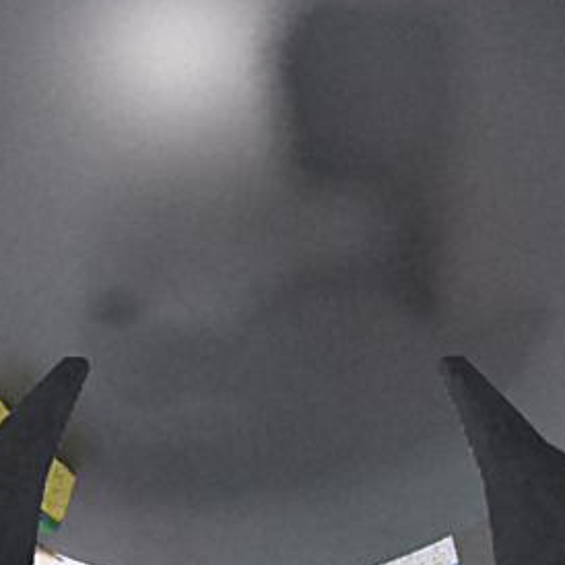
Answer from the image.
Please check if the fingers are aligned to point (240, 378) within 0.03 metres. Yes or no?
Yes
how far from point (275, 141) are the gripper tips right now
It's 0.047 metres.
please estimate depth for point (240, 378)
Somewhere near 0.095 metres.
